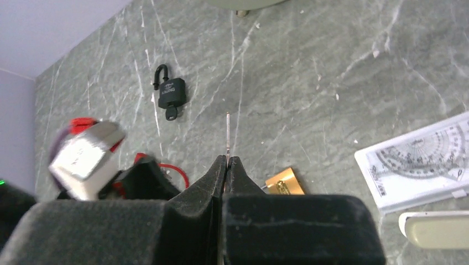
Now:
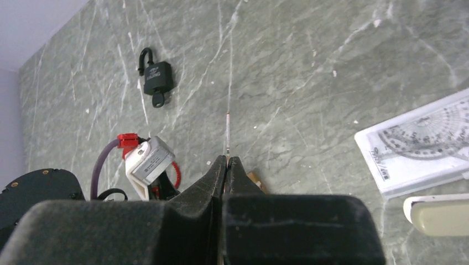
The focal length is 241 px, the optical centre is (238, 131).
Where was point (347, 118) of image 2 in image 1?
[347, 138]
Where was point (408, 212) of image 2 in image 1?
[403, 226]
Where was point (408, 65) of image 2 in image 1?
[404, 93]
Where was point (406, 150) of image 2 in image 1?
[401, 170]
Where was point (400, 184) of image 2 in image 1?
[396, 200]
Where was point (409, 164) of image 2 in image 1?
[404, 182]
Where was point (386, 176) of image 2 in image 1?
[383, 192]
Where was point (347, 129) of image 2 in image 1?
[347, 148]
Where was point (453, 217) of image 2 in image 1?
[442, 231]
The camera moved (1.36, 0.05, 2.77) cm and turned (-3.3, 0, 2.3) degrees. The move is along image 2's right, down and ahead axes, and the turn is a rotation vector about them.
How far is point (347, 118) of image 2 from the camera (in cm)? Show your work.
In image 1: (347, 138)
Lens distortion: small
Without the rotation = (347, 138) rotated by (3.3, 0, -2.3) degrees = (347, 120)
Shift in y = 120 - 118 = 2 px, too small to triangulate
Depth ~ 29.8 cm
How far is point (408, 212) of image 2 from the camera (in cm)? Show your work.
In image 1: (403, 226)
Lens distortion: small
Without the rotation = (403, 226) rotated by (3.3, 0, -2.3) degrees = (403, 204)
Shift in y = 204 - 212 = -8 px, too small to triangulate
Depth ~ 25.7 cm
